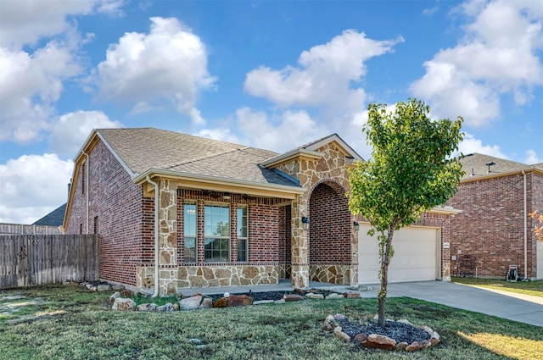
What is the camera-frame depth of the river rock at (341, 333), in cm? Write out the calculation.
Opposite edges: (334, 327), (348, 342)
Physical size across the view: about 29.9 cm
Apparent size = sqrt((348 - 334)^2 + (342 - 327)^2) = 21 px
Focal length: about 400 px
Distance = focal length * physical size / apparent size = 400 * 29.9 / 21 = 569.5 cm
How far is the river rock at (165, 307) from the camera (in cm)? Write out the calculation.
Opposite edges: (156, 308), (174, 307)
Physical size across the view: about 34.3 cm
Apparent size = sqrt((174 - 156)^2 + (308 - 307)^2) = 18 px
Distance = focal length * physical size / apparent size = 400 * 34.3 / 18 = 762.2 cm
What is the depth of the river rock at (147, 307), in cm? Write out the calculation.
Opposite edges: (136, 307), (156, 307)
Physical size across the view: about 38.1 cm
Apparent size = 156 - 136 = 20 px
Distance = focal length * physical size / apparent size = 400 * 38.1 / 20 = 762.0 cm
